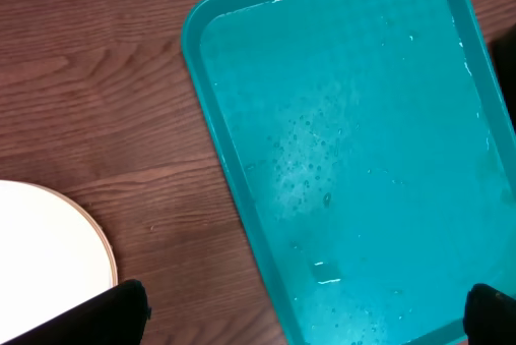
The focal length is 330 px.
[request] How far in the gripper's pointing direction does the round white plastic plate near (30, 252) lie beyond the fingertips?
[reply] 165 mm
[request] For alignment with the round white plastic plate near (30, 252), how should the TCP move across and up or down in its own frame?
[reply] 248 mm left, then 116 mm down
